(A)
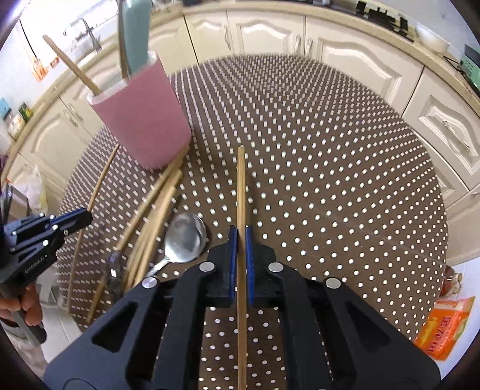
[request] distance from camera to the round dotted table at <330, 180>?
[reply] 16.0 cm
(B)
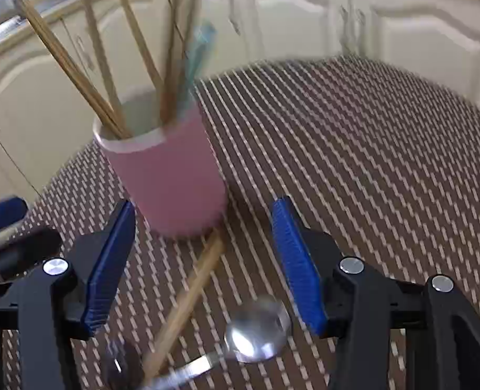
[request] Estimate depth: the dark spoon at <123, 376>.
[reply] 19.5 cm
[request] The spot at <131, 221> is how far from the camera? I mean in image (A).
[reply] 16.7 cm
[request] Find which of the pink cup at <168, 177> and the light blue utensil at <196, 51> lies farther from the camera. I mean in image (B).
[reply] the pink cup
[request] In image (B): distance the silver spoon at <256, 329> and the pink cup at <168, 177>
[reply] 12.5 cm
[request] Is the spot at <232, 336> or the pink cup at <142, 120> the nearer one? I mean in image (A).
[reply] the spot at <232, 336>
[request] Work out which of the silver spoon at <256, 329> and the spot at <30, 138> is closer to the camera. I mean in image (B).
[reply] the silver spoon at <256, 329>
